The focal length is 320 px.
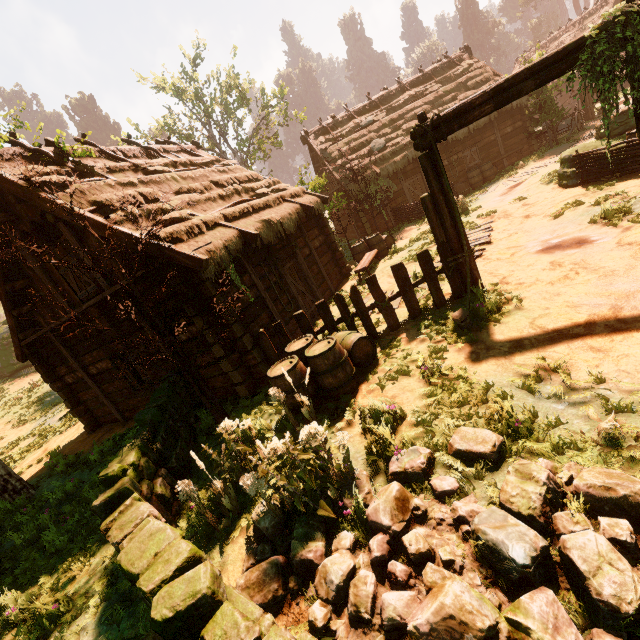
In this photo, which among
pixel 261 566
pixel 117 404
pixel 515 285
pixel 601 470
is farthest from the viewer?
pixel 117 404

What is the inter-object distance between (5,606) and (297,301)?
8.29 metres

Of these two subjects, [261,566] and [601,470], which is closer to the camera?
[601,470]

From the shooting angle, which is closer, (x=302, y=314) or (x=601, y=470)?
(x=601, y=470)

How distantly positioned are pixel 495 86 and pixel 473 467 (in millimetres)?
6194

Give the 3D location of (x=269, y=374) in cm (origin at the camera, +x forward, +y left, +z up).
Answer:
(577, 91, -98)

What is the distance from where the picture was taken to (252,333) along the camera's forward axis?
8.03 meters

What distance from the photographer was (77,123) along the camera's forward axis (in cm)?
6944

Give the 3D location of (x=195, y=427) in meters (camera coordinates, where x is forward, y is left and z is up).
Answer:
(7.24, 2.82, -2.43)

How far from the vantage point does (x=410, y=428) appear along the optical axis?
4.44m

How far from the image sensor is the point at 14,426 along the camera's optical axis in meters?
17.9

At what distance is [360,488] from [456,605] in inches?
62.0

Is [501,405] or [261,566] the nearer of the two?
[261,566]

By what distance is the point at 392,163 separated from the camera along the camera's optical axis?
62.4ft

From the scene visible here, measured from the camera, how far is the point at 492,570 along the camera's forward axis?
2.58 meters

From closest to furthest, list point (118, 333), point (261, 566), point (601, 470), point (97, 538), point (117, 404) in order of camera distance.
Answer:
point (601, 470) → point (261, 566) → point (97, 538) → point (118, 333) → point (117, 404)

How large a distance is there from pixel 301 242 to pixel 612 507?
412 inches

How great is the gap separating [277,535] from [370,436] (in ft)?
5.73

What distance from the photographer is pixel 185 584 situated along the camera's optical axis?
98.0 inches

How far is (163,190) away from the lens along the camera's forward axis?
29.7ft

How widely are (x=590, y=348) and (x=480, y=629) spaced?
150 inches

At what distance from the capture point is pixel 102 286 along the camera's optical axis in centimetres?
823

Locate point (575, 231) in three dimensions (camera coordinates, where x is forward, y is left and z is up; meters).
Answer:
(7.75, -6.19, 2.14)
